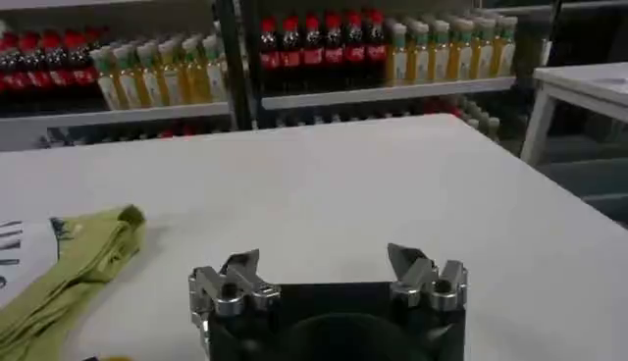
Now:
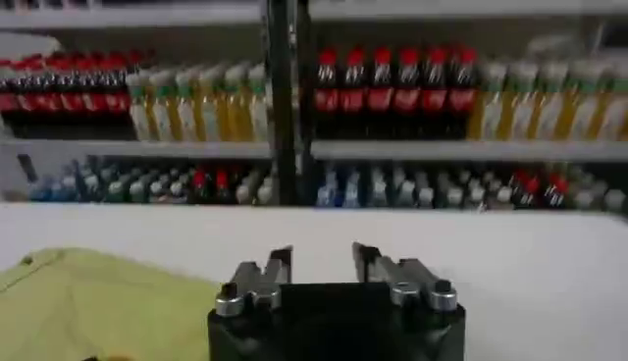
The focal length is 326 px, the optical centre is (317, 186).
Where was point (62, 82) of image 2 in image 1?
[27, 61]
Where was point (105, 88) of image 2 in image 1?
[71, 64]
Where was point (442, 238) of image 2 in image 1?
[347, 133]
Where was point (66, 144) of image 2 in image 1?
[40, 119]
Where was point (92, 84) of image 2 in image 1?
[58, 61]
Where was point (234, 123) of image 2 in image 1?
[193, 87]
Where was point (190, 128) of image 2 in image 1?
[156, 94]
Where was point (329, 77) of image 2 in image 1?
[270, 41]
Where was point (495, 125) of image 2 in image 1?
[403, 70]
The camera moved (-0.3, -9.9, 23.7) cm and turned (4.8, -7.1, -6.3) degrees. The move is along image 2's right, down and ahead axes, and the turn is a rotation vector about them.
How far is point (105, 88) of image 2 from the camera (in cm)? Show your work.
Same point in image 1: (71, 64)
Lens distortion: small
Corrected for the turn = (71, 64) rotated by (-4.8, 7.1, 6.3) degrees = (146, 81)
Shift in x = 146 − 105 = 41 px
Pixels from centre = 146 − 317 = -171 px
Depth = (focal length × move right − pixels from centre × move ahead) / shift = (326 × (-0.3) − (-171) × 23.7) / 41 = (-97.8 − (-4052.7)) / 41 = 3954.9 / 41 = 96.5 cm
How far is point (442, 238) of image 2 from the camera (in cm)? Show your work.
Same point in image 1: (347, 133)
Lens distortion: small
Corrected for the turn = (347, 133) rotated by (-4.8, 7.1, 6.3) degrees = (392, 166)
Shift in y = 166 − 238 = -72 px
Pixels from centre = 166 − 186 = -20 px
Depth = (focal length × move down − pixels from centre × move ahead) / shift = (326 × (-9.9) − (-20) × 23.7) / (-72) = (-3227.4 − (-474)) / (-72) = -2753.4 / (-72) = 38.2 cm
